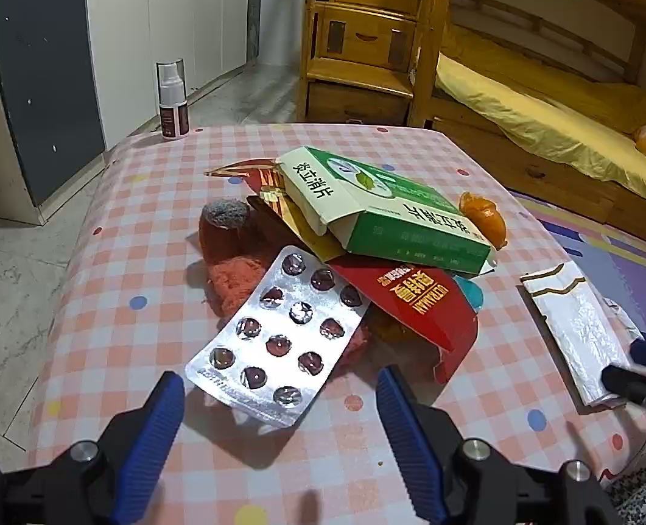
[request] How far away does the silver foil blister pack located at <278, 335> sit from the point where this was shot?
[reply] 18.1 cm
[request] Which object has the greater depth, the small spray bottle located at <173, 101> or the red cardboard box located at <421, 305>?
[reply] The small spray bottle
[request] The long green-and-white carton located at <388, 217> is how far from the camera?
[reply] 19.9 cm
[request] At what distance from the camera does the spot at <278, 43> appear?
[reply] 243.4 cm
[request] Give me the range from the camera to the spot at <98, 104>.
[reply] 103.0 cm
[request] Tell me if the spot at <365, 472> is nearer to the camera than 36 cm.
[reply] Yes
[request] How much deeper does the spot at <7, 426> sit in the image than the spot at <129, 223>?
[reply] 19.5 cm
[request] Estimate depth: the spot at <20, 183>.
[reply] 79.5 cm
